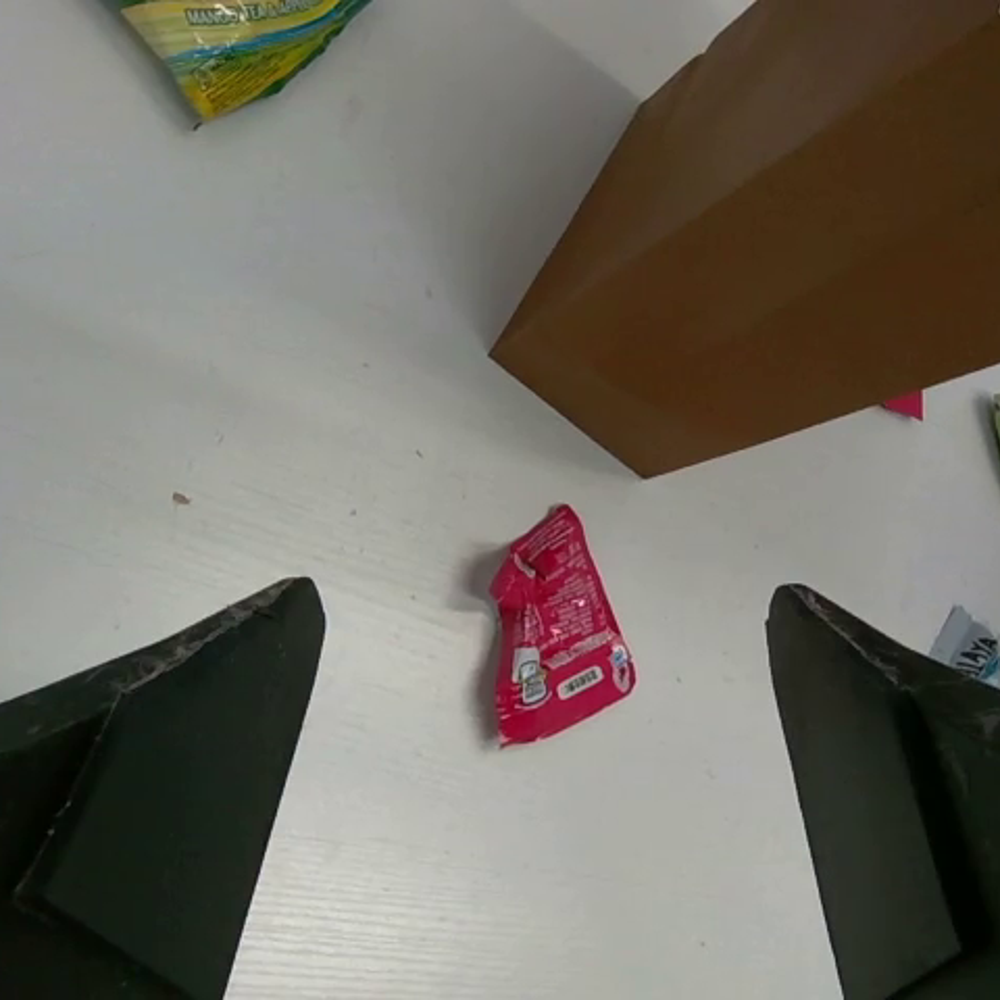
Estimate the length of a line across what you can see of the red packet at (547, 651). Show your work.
Real span ≈ 9.2 cm
Edges: (508, 548), (575, 724)
Span in pixels = √((575 − 508)² + (724 − 548)²) = 188 px
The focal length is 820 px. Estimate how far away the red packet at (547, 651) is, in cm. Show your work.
Distance from the camera = focal length × real span / span in pixels = 820 × 9.2 / 188 = 40.1 cm
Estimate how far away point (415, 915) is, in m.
0.35
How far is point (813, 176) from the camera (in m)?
0.25
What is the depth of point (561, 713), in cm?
39.0
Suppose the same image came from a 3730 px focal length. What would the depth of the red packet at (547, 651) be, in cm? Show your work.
Distance from the camera = focal length × real span / span in pixels = 3730 × 9.2 / 188 = 182.5 cm
